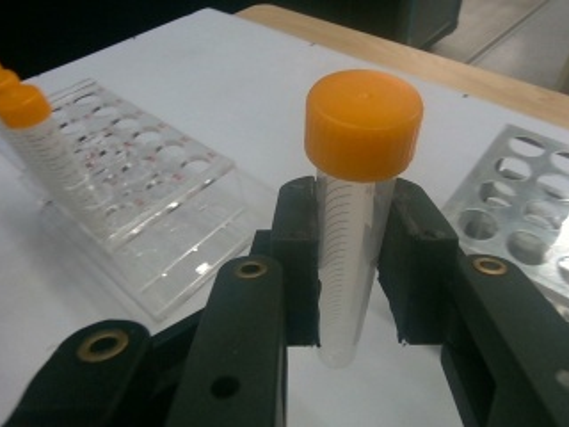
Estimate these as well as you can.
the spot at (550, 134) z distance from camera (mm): 320
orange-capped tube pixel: (352, 214)
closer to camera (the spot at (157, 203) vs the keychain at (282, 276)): Keychain not found.
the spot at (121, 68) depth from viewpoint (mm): 461
